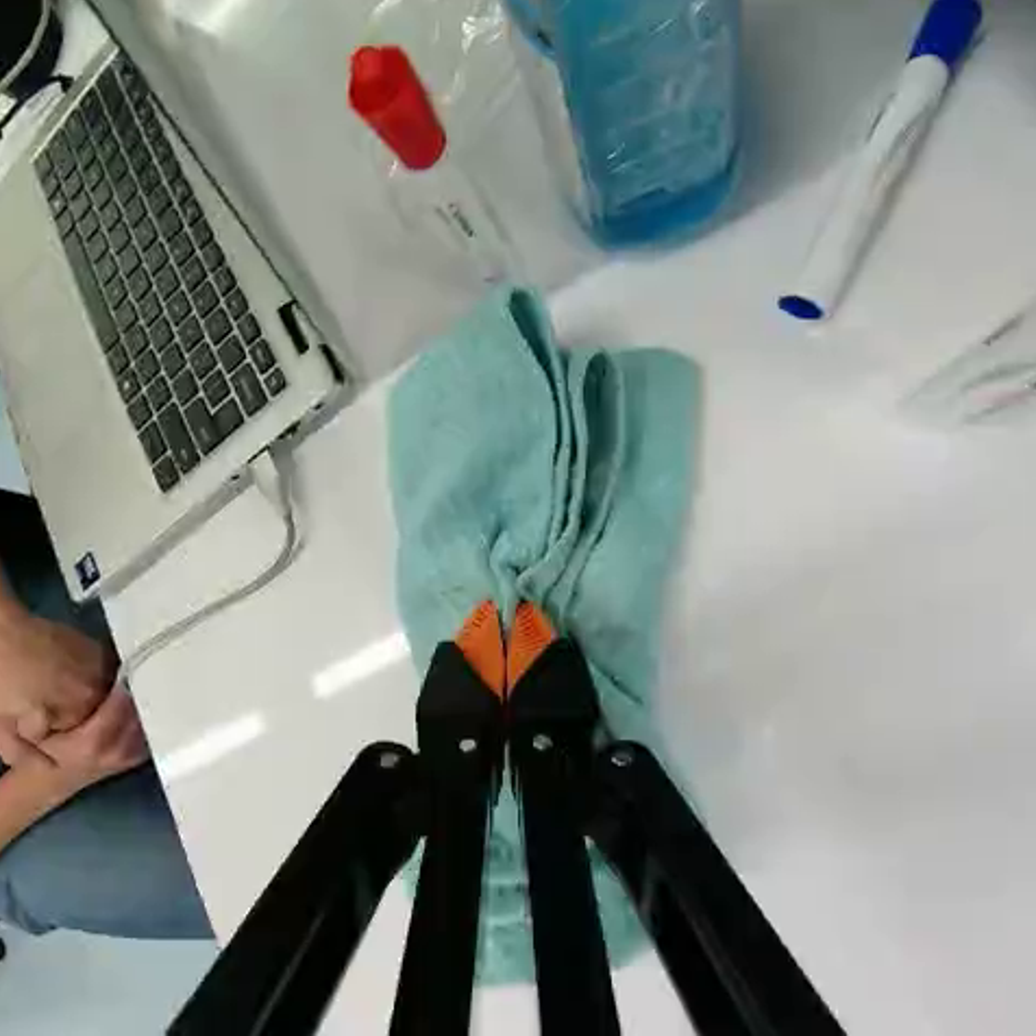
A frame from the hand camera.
To pick up the red-capped tube seen at column 397, row 109, how wide is it across (cm)? A rough figure will do. Say it as you would aloud. two centimetres
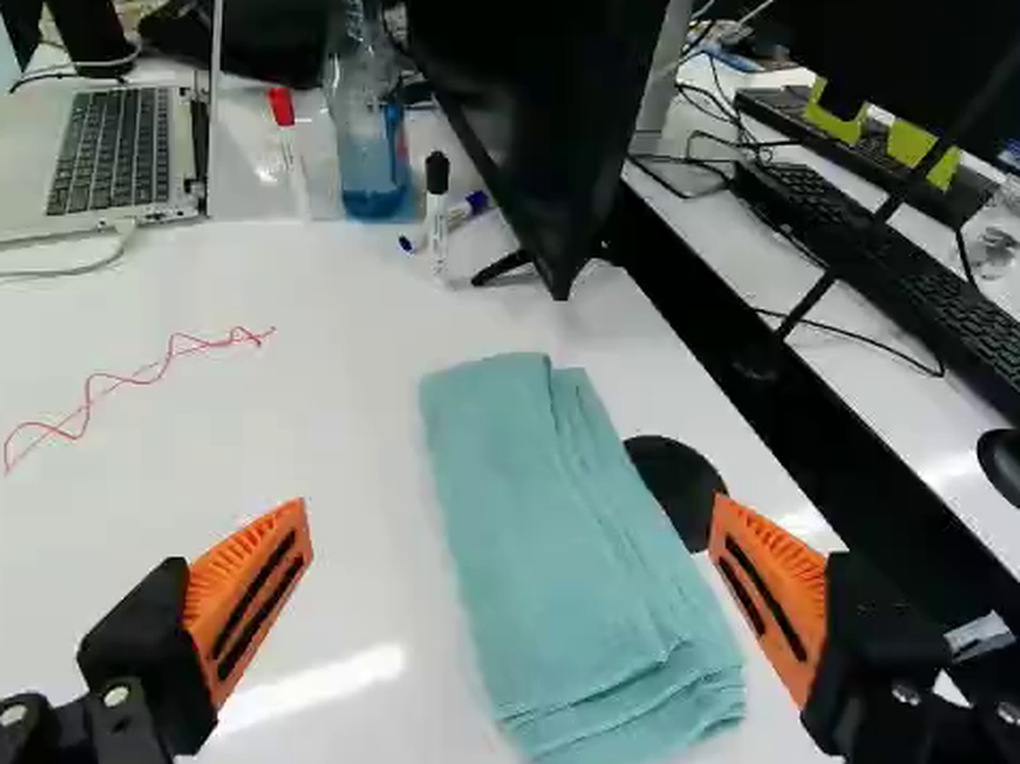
To pick up the green towel seen at column 572, row 570, how wide is it across (cm)? A rough figure will do. Say it as you would aloud. thirteen centimetres
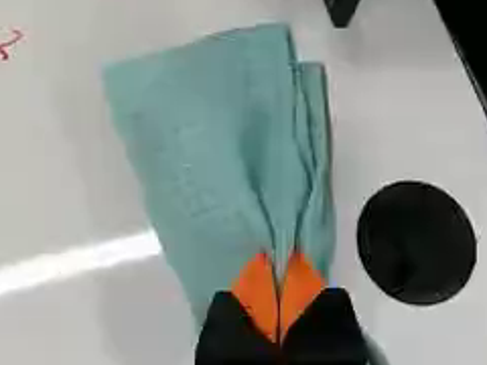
To pick up the black disc seen at column 416, row 244, how wide is it across (cm)? A rough figure will do. Say it as you would aloud. nine centimetres
